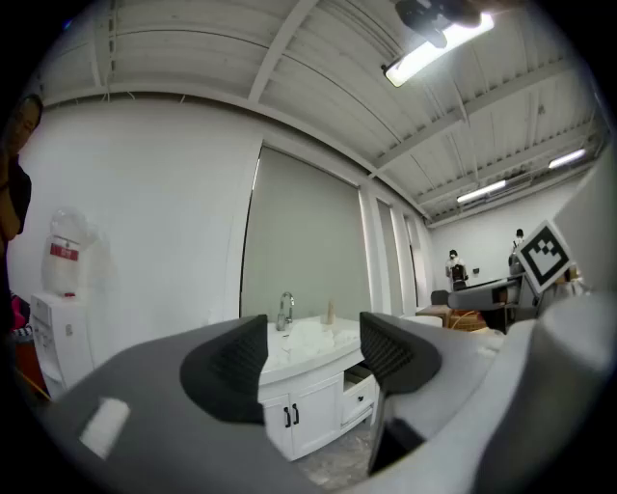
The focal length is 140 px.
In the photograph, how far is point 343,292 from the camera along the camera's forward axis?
1.469 metres

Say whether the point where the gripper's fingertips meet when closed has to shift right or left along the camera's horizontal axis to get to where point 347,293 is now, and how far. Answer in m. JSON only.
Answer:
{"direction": "right", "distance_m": 0.391}

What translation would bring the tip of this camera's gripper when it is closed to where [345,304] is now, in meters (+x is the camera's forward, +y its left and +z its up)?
(1.336, -0.363, -0.579)

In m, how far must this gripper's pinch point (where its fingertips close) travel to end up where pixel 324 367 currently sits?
0.598

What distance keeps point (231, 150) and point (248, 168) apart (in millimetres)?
222

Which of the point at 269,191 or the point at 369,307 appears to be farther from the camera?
the point at 369,307

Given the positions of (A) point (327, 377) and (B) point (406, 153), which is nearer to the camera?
(A) point (327, 377)

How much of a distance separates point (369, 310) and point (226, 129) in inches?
97.30

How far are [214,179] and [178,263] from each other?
618 mm

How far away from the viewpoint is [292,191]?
142.5 cm

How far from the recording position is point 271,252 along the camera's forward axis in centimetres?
115.7

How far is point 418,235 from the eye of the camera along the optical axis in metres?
2.804

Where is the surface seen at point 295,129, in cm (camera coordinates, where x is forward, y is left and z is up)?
(145.1, 17.9, 137.0)

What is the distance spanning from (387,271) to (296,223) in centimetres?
132.8

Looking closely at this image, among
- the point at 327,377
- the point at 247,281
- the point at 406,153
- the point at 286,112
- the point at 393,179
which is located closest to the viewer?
the point at 327,377

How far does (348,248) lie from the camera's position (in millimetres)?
1666

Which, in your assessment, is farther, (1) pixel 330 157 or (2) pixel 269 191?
(1) pixel 330 157

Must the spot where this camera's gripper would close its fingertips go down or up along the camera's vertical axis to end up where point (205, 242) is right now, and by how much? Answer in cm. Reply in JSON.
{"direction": "up", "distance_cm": 6.7}

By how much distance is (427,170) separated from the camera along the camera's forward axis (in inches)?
78.04

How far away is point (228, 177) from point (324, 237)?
1.041 metres

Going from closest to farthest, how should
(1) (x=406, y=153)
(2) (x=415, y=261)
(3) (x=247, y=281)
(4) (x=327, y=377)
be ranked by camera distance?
(4) (x=327, y=377), (3) (x=247, y=281), (1) (x=406, y=153), (2) (x=415, y=261)

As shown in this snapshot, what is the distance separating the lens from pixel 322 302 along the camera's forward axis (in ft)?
4.268

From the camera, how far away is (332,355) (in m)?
0.518

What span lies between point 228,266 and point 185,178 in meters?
0.686

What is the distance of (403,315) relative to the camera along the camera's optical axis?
207.2 cm

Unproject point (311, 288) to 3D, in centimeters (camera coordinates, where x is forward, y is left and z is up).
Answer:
(127.6, -1.2, -40.0)

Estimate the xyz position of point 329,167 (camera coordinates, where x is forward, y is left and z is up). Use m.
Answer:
(1.756, -0.244, 1.015)
